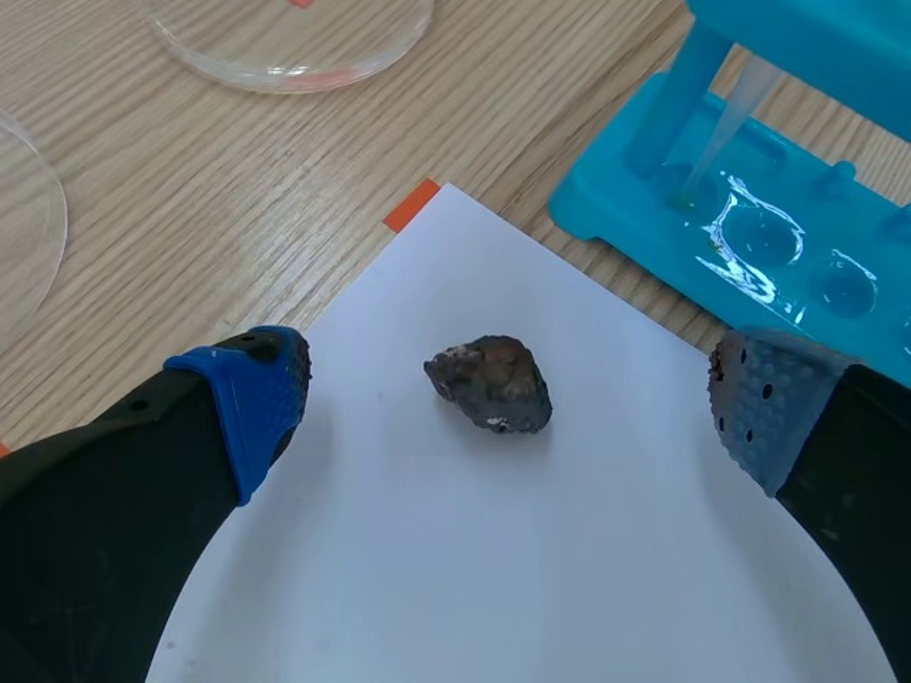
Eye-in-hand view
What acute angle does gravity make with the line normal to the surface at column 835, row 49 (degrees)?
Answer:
85°.
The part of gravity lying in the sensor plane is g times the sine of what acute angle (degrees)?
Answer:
23°.
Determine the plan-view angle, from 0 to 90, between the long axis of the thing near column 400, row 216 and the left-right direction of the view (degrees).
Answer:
54°.
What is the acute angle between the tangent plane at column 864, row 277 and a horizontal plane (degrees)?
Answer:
2°.
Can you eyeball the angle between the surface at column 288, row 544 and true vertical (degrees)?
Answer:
90°.
